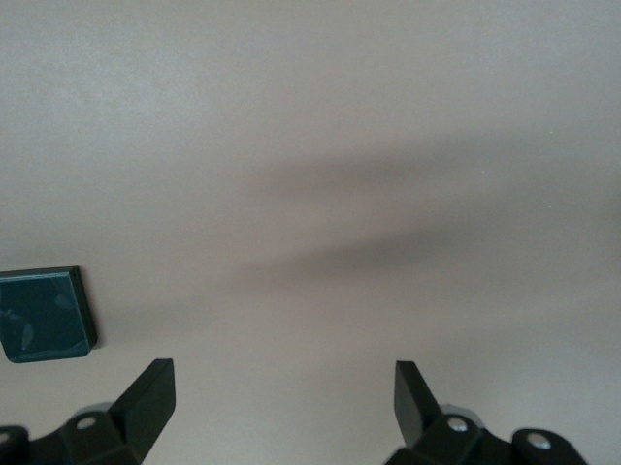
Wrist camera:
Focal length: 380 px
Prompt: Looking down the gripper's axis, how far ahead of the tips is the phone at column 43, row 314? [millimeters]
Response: That'd be 158 millimeters.

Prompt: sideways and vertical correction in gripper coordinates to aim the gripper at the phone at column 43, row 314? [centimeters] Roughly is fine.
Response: Move the gripper 22 centimeters left and 3 centimeters down.

